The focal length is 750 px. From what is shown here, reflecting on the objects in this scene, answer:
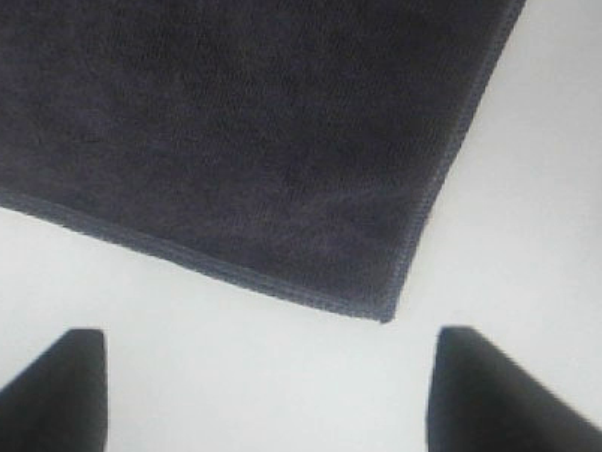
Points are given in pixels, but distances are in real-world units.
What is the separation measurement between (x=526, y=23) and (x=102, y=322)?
0.194 meters

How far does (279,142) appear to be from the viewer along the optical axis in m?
0.267

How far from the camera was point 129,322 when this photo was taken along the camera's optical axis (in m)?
0.301

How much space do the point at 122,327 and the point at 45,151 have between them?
7.7 centimetres

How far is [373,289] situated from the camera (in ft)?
0.937

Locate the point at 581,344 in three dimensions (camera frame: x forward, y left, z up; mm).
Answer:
(289, -104, -44)

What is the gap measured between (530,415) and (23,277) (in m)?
0.246

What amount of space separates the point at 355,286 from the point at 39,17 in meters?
0.150

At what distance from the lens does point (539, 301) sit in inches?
11.15

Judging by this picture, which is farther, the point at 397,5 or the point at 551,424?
the point at 397,5

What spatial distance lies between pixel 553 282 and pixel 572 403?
0.172 feet

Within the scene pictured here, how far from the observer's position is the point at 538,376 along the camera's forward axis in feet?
0.969

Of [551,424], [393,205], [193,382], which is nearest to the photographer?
[551,424]

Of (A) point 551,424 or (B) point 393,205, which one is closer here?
(A) point 551,424

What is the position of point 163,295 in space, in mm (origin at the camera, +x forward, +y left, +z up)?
(295, 54, -27)

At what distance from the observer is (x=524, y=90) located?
25.4cm

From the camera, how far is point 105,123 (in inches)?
10.58

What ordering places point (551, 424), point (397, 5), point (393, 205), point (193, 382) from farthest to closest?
1. point (193, 382)
2. point (393, 205)
3. point (397, 5)
4. point (551, 424)

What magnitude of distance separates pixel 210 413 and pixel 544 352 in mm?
134

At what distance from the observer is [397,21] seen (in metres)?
0.247

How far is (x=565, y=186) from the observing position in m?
0.265

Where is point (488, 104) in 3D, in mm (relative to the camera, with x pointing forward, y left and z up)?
(256, -64, 42)
